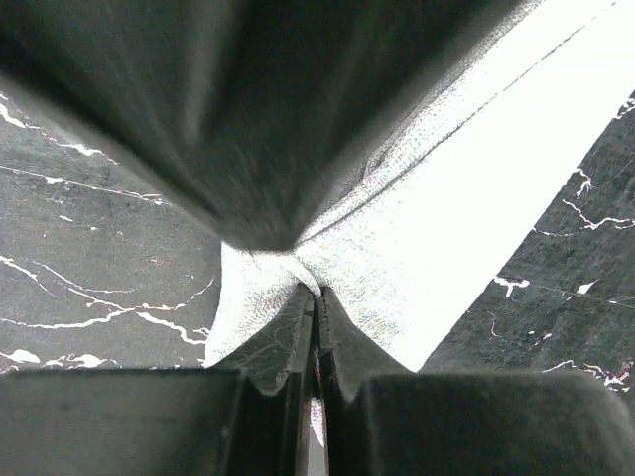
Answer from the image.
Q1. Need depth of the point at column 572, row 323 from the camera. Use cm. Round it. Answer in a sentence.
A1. The distance between the lens and the point at column 572, row 323 is 18 cm.

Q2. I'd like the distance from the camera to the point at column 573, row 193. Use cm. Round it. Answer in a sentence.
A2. The range from the camera to the point at column 573, row 193 is 16 cm.

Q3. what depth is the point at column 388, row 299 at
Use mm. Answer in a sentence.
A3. The estimated depth of the point at column 388, row 299 from the camera is 160 mm.

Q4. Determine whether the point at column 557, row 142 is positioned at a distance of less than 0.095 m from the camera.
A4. no

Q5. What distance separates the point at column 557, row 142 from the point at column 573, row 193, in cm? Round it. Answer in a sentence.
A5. The point at column 557, row 142 and the point at column 573, row 193 are 2 cm apart.

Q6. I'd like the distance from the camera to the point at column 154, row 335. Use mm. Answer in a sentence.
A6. In camera coordinates, the point at column 154, row 335 has a depth of 157 mm.

